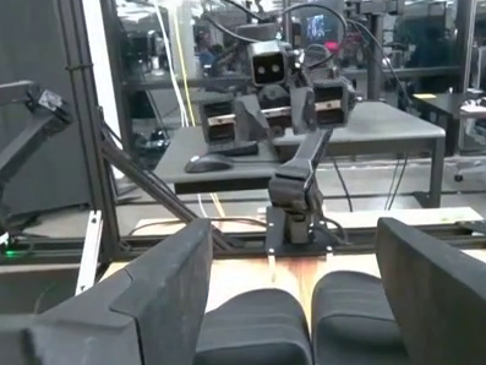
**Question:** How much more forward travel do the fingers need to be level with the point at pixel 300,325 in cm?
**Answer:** 13.5 cm

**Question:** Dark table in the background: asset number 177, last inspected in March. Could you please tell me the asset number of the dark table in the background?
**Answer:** The asset number of the dark table is 177.

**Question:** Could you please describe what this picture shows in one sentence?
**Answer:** A view from a robot's gripper looks across a workspace with black robotic arms, a metal frame and a dark table, with a glass-walled room behind.

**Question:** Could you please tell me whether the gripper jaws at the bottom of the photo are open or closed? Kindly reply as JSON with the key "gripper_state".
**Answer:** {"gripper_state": "open"}

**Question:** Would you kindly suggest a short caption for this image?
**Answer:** Gripper view of a robotics lab

